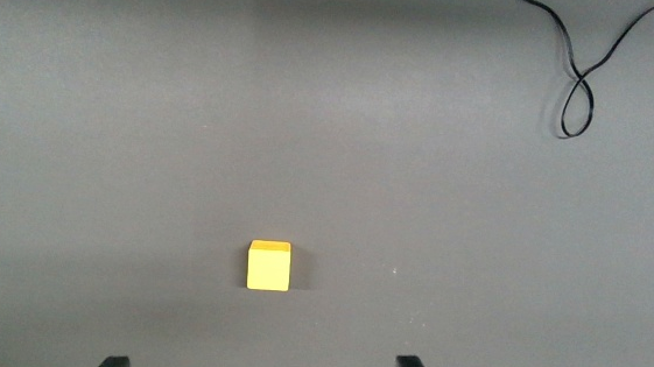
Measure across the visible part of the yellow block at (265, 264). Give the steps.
Real size ≈ 4.8 cm
Opposite edges: (249, 264), (290, 266)
Size in pixels = √((290 − 249)² + (266 − 264)²) = 41 px
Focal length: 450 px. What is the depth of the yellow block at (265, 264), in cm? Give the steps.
Depth = focal length × real size / size in pixels = 450 × 4.8 / 41 = 52.7 cm
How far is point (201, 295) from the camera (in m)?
0.604
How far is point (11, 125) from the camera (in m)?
0.569
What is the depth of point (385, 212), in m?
0.584
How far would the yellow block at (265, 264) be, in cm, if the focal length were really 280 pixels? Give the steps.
Depth = focal length × real size / size in pixels = 280 × 4.8 / 41 = 32.8 cm
